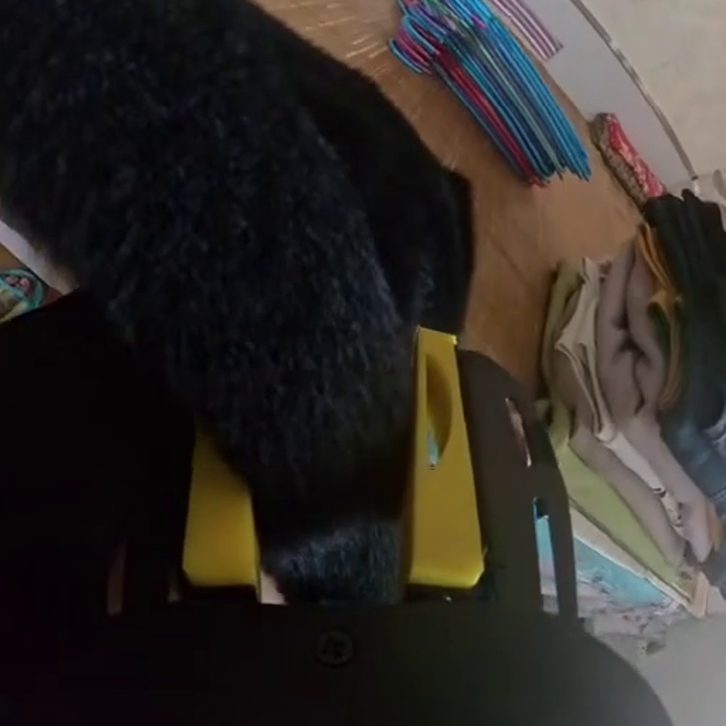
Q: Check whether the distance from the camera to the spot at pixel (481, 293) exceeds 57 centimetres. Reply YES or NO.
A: NO.
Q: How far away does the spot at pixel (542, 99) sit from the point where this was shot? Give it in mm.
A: Approximately 439 millimetres.
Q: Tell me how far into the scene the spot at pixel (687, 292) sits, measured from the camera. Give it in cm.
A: It's 27.9 centimetres away.
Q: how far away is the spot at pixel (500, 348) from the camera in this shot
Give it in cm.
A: That's 35.9 centimetres.
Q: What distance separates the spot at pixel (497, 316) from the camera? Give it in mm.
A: The camera is 372 millimetres from the spot at pixel (497, 316).
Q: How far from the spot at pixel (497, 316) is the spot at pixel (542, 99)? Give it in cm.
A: roughly 33.8 centimetres
